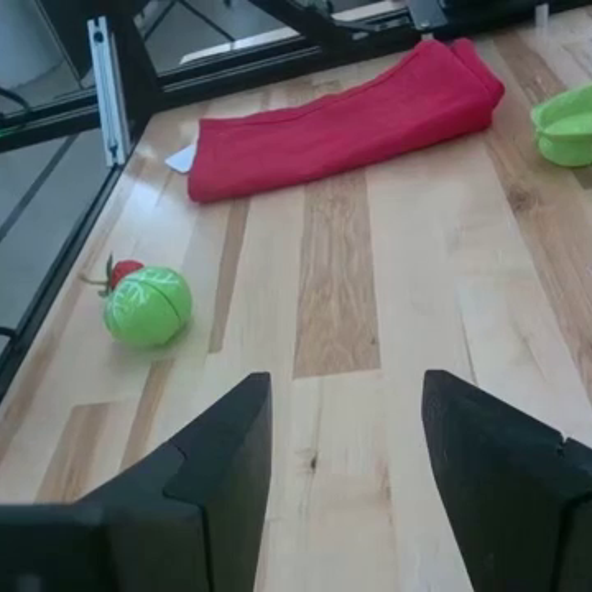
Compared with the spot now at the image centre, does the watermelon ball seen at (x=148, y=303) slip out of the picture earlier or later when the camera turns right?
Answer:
earlier
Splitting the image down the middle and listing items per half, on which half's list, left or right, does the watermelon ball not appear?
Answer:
right
